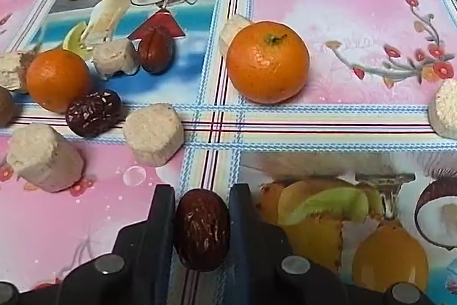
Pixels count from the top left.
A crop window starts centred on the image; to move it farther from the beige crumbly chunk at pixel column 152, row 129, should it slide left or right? right
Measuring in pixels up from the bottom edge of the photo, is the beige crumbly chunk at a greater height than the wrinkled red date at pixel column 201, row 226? yes
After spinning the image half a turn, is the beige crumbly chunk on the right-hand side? yes
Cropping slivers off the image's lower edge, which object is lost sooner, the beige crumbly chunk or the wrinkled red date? the wrinkled red date
